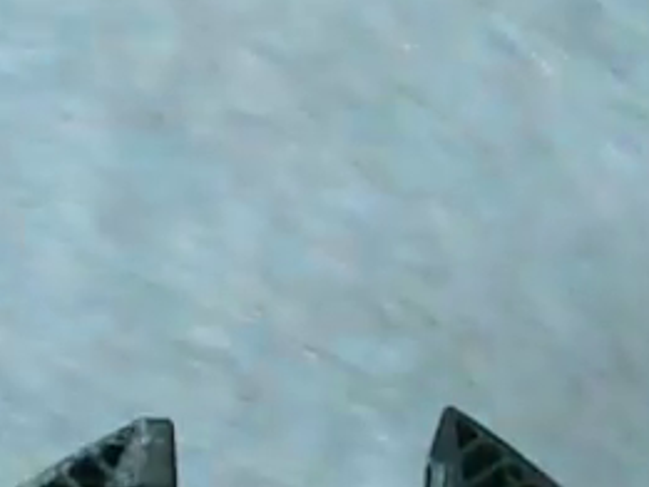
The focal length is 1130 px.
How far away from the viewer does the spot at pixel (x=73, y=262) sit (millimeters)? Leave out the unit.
292

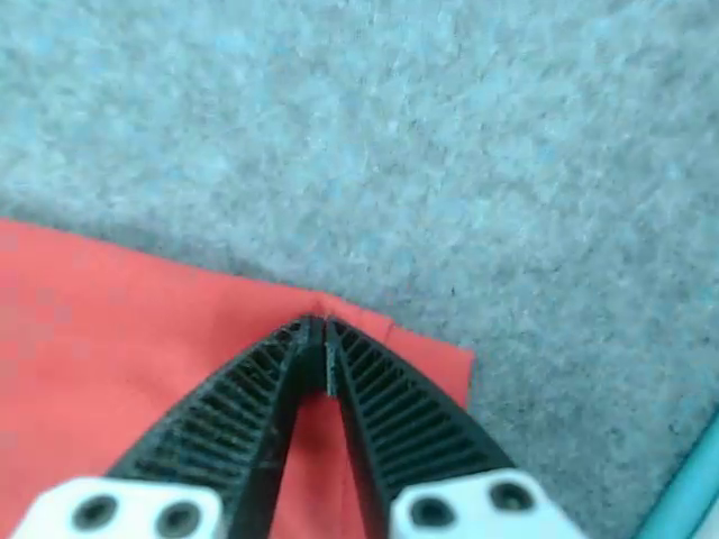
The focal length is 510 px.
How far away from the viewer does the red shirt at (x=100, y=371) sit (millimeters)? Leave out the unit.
121

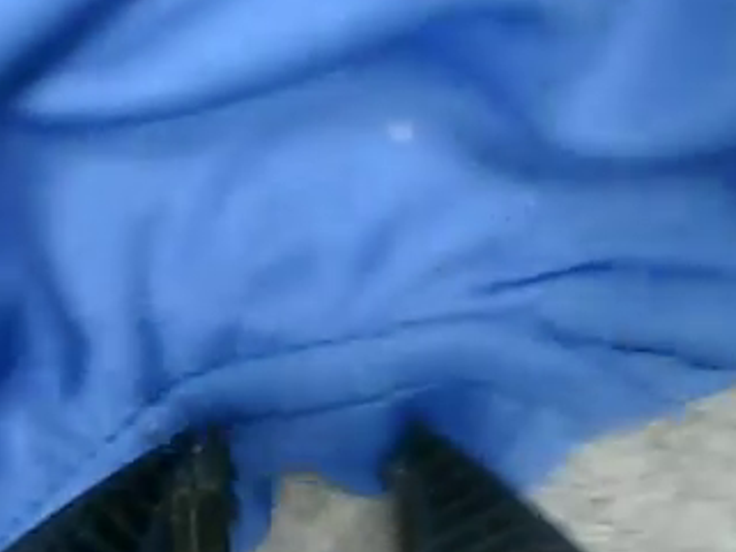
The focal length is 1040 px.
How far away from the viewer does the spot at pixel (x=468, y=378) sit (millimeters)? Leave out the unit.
111

